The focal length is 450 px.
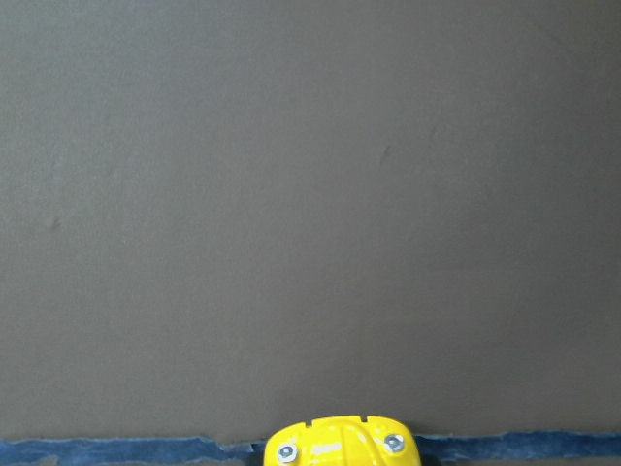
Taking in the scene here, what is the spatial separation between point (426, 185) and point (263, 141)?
0.064m

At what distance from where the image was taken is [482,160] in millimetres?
172

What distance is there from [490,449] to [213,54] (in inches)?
6.97

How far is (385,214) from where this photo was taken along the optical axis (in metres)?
0.168

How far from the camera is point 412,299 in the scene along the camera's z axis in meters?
0.165

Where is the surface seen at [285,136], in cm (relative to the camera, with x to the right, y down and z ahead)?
(-0.9, -3.7, 17.1)

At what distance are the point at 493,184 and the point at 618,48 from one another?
3.09 inches

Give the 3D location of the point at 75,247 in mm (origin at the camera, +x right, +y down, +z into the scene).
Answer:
(-85, 4, 163)

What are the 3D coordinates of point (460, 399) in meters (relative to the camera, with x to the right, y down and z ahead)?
(0.053, 0.059, 0.161)

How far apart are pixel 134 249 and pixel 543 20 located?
0.182 meters

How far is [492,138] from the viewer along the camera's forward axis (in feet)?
0.569

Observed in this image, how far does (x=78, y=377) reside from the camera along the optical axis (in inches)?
6.20

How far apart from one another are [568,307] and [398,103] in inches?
3.90

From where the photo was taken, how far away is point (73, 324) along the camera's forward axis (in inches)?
6.28

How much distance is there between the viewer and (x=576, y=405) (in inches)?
6.40

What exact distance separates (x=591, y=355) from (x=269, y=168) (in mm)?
137

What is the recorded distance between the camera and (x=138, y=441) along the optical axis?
15.6 cm

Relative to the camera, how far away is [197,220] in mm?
166
